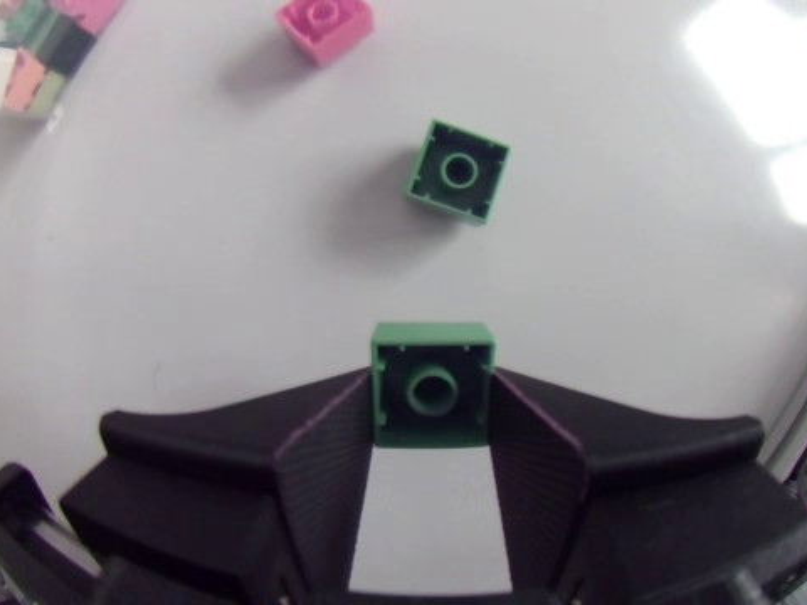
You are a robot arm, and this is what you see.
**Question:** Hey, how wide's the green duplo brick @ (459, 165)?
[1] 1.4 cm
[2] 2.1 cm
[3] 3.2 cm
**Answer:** [3] 3.2 cm

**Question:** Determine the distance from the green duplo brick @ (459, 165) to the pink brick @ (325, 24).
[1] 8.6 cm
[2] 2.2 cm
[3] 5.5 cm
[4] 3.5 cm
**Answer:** [1] 8.6 cm

